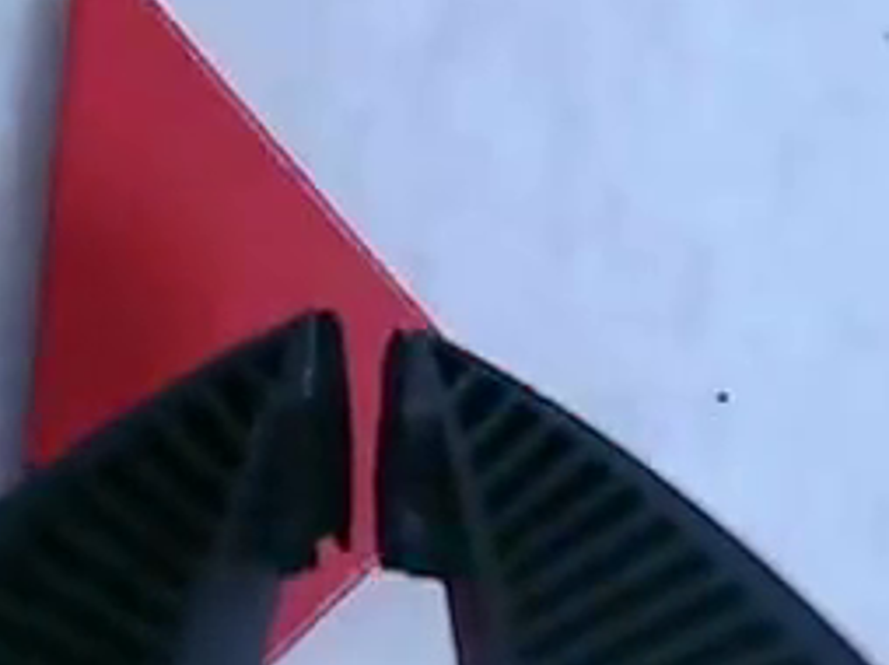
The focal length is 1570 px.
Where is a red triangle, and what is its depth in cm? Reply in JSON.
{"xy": [190, 236], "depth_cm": 15.8}
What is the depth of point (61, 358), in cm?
15.5
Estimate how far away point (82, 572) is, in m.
0.098
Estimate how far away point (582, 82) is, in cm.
17.6
